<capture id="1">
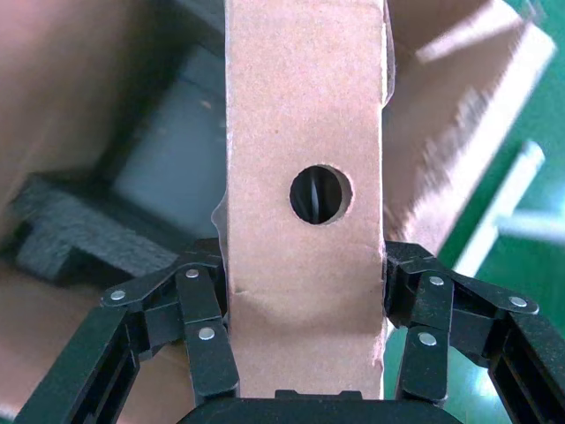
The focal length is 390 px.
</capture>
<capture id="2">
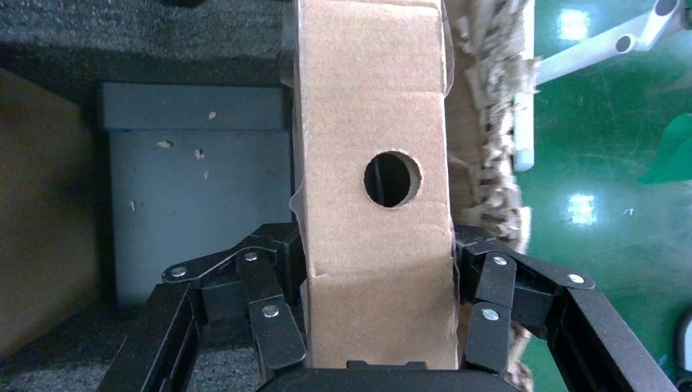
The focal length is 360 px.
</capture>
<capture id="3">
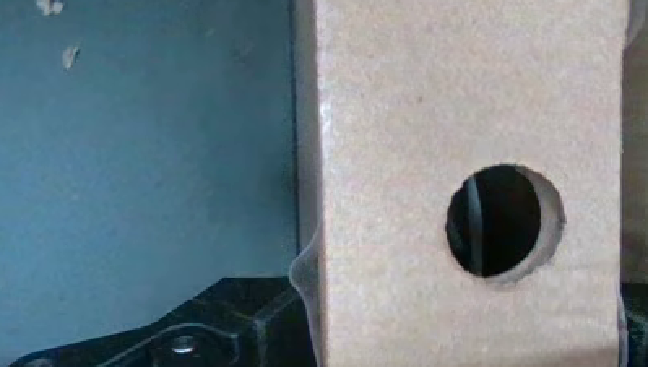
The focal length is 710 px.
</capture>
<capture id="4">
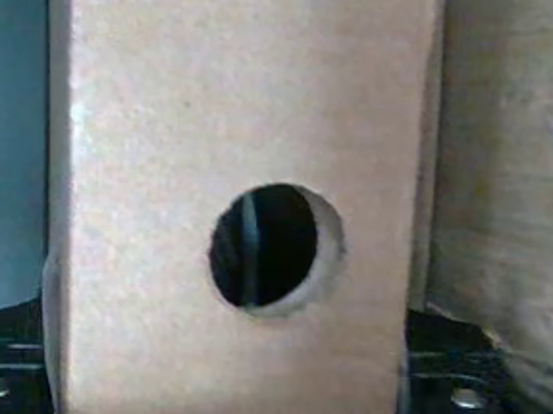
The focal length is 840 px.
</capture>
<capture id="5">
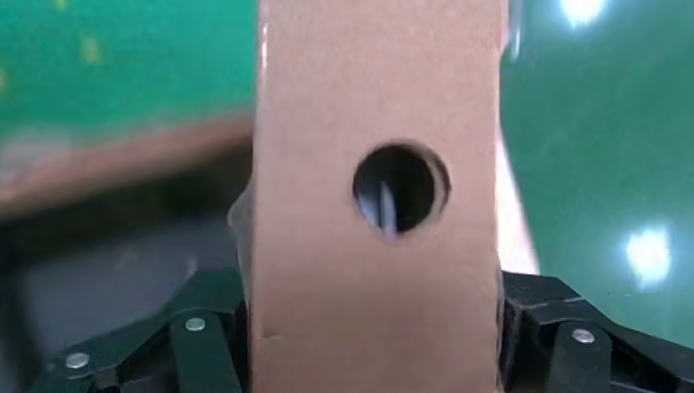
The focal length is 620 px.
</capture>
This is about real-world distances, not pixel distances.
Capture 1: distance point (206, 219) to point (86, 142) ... 16.4 centimetres
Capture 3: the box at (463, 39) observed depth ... 11.3 centimetres
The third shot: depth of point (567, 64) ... 11.3 centimetres
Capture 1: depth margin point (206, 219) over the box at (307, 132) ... 37.4 centimetres
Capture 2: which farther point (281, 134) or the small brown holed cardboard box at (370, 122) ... point (281, 134)
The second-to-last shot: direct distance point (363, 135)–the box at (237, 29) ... 2.3 centimetres
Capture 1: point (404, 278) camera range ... 12.0 centimetres
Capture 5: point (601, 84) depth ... 69.2 centimetres
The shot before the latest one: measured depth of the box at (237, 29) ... 11.3 centimetres
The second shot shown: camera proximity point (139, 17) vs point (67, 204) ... point (139, 17)
